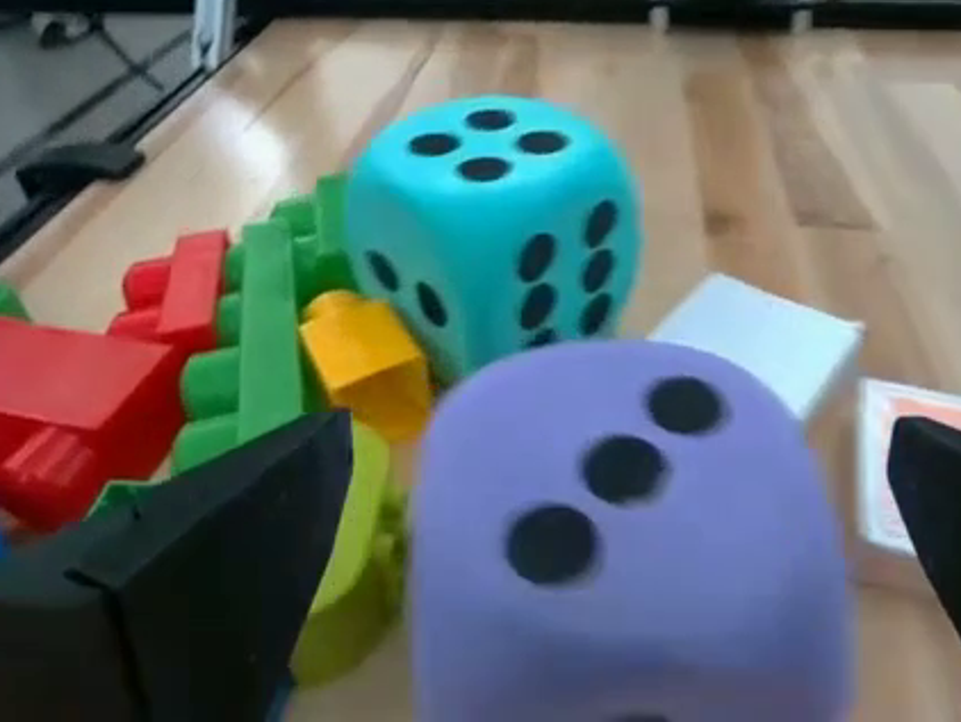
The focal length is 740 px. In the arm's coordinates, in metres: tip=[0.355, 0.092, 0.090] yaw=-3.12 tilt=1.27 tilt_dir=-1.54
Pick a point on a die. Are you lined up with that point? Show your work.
Die: pixel (611, 518)
Where the gripper would land if it went straight down: (618, 548)
Gap right in the picture ≈ -0.001 m
Gap up in the picture ≈ 0.006 m
Picture right, in the arm's axes = (cos(yaw), sin(yaw)) = (cos(-3.12), sin(-3.12)) = (-1.000, -0.022)
Picture up, in the arm's axes = (-sin(yaw), cos(yaw)) = (0.022, -1.000)
Move = gap right × picture right + gap up × picture up = -0.001 × (-1.000, -0.022) + 0.006 × (0.022, -1.000) = (0.001, -0.006) m
New position = tip + move = (0.355, 0.092) + (0.001, -0.006) = (0.356, 0.086) m
Distance to move = √(0.001² + (-0.006)²) = 0.006 m
Lined up (within 0.02 m)? 0.006 < 0.02, so yes
